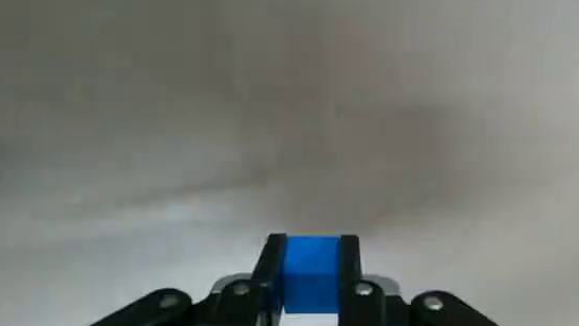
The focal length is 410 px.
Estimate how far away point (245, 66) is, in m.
0.195
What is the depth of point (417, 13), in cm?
19.7
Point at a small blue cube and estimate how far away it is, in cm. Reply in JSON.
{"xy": [312, 256], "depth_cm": 14.0}
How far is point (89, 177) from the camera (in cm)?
20.4
